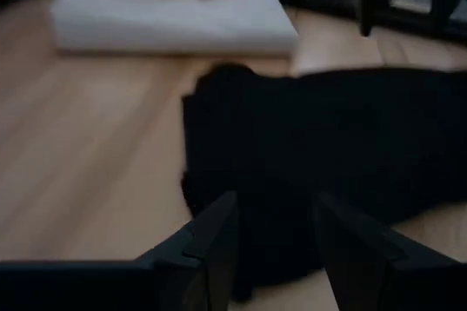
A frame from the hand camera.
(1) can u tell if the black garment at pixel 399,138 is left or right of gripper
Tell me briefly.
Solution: right
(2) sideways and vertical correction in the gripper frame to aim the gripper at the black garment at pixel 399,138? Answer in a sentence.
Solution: Move the gripper 13.8 cm to the right and 2.4 cm down.
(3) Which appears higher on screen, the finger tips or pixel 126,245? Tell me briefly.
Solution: The finger tips are higher in the 2D image.
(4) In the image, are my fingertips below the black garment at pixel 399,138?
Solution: Yes.
